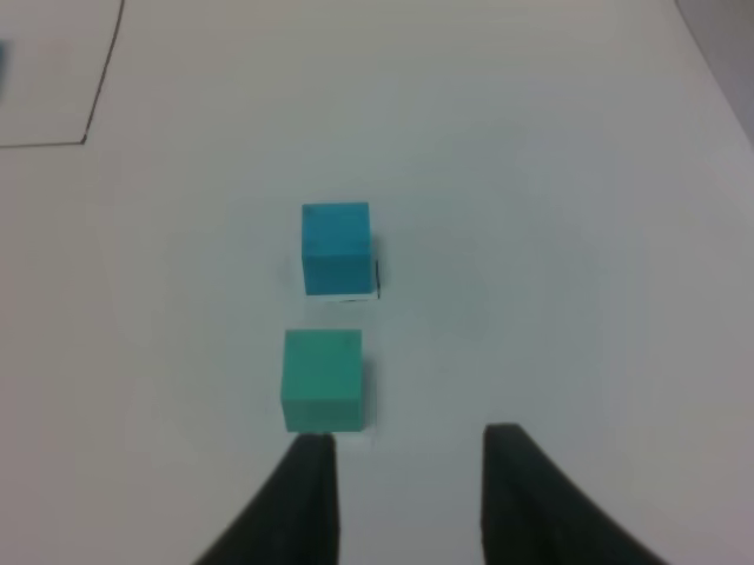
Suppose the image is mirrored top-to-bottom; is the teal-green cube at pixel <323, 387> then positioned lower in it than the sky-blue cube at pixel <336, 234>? no
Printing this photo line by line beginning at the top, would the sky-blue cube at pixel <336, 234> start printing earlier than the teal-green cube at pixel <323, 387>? yes
